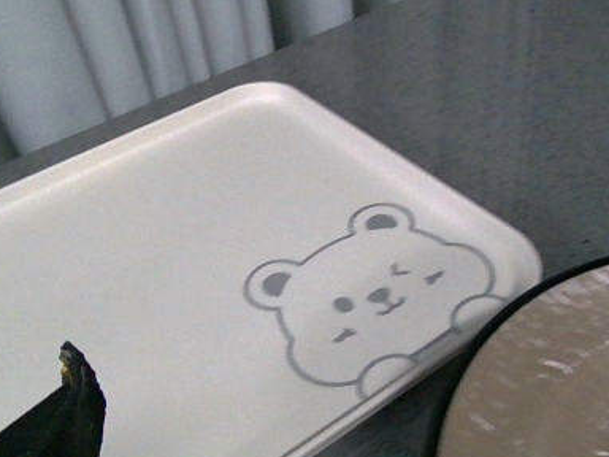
Q: Estimate the distance between the camera and the point at (319, 229). Give it in centimeters.
A: 36.0 centimeters
Q: Find which of the point at (48, 105) and the point at (546, 414) lies farther from the camera.
A: the point at (48, 105)
Q: how far away is the point at (487, 427) from the camera in this shot
Give it in centimeters.
A: 20.6 centimeters
Q: how far apart the point at (195, 195) and the point at (48, 105)
Give it in centimeters.
A: 14.1 centimeters
Q: What's the camera depth reading for the point at (195, 195) in centimeters?
A: 40.1 centimeters
Q: Estimate the distance between the camera and the point at (348, 257). Give it in centimeters.
A: 33.9 centimeters
